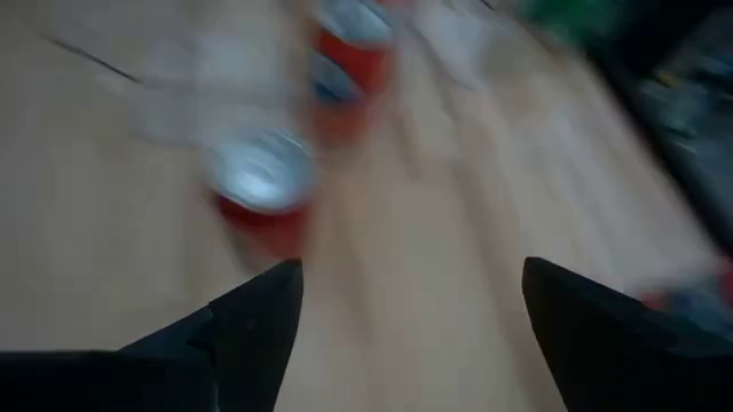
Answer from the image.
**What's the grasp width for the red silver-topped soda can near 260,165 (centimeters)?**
5.3

